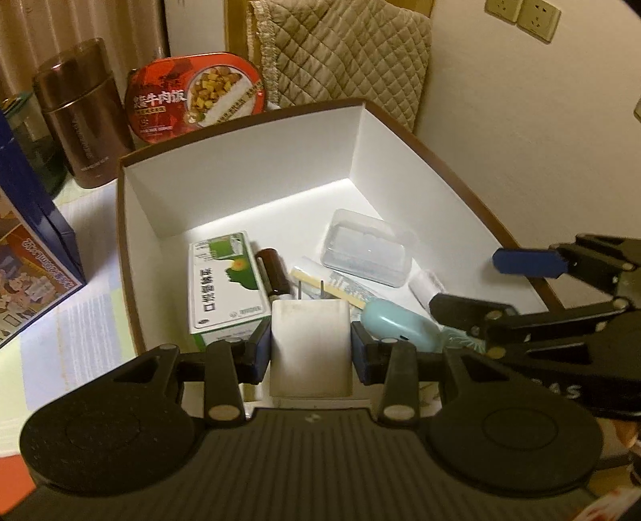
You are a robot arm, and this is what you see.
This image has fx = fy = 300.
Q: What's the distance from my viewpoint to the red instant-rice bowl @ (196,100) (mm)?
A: 344 mm
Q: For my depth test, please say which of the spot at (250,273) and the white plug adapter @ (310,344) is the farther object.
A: The spot at (250,273)
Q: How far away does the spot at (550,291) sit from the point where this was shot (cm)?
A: 16.2 cm
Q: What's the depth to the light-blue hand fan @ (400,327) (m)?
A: 0.222 m
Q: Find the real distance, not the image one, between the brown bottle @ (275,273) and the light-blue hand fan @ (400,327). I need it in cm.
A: 11.5 cm
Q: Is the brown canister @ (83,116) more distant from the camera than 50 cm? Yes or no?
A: No
